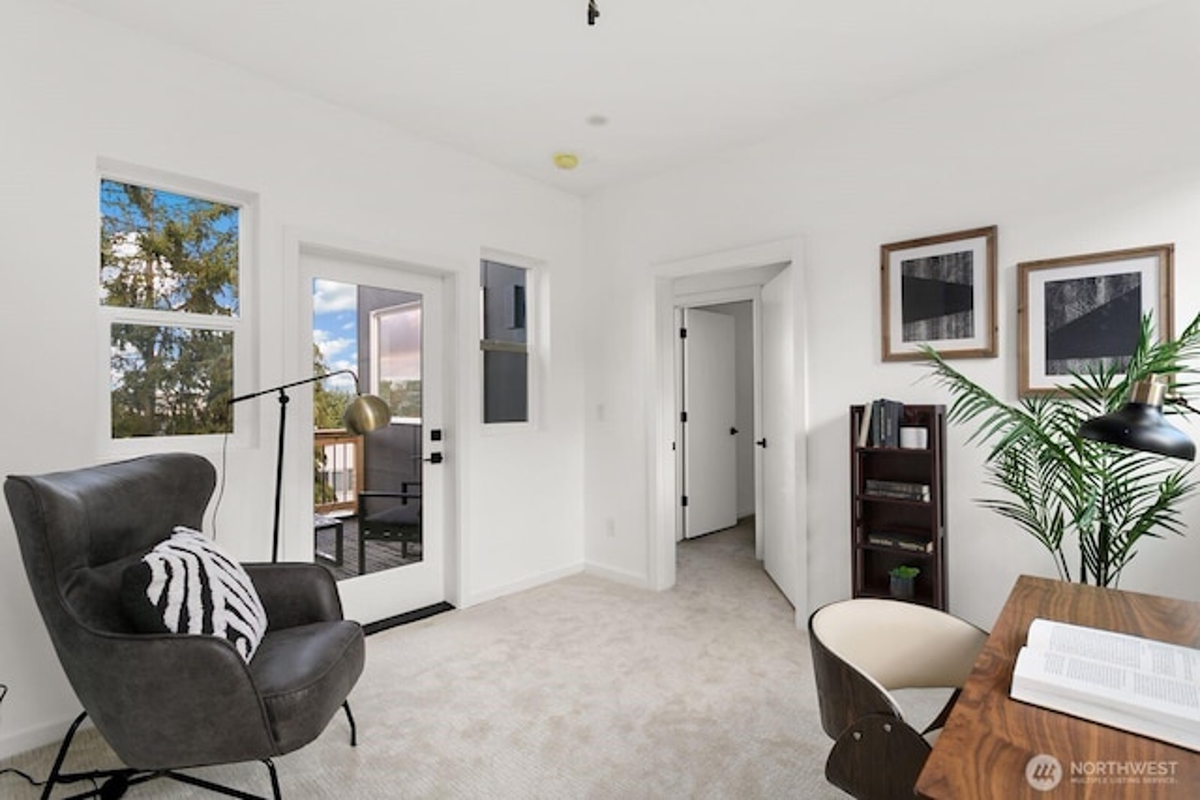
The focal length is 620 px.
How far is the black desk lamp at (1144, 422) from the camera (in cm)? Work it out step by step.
Opposite edges: (1079, 428), (1196, 451)
Physical span: about 22.9 cm
Span in pixels = sqrt((1196 - 1079)^2 + (451 - 428)^2) = 119 px
Depth = focal length * physical span / span in pixels = 620 * 22.9 / 119 = 119.3 cm
